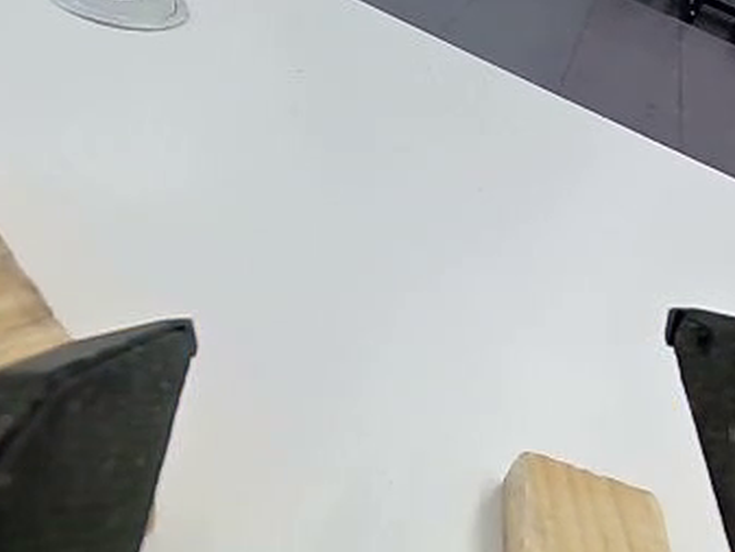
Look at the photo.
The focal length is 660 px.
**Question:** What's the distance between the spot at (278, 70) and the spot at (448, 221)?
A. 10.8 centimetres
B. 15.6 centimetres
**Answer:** A

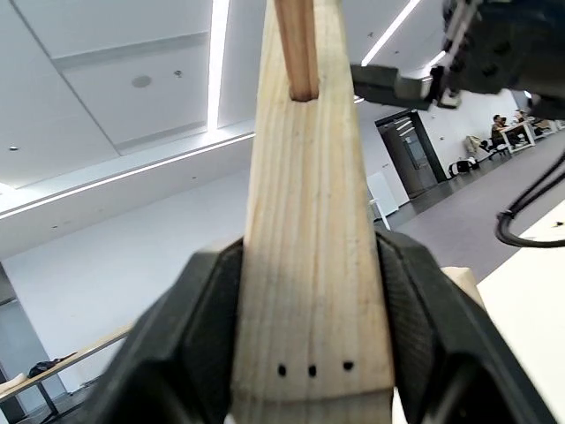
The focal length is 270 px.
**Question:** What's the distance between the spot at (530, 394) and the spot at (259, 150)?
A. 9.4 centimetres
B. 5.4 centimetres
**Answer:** A

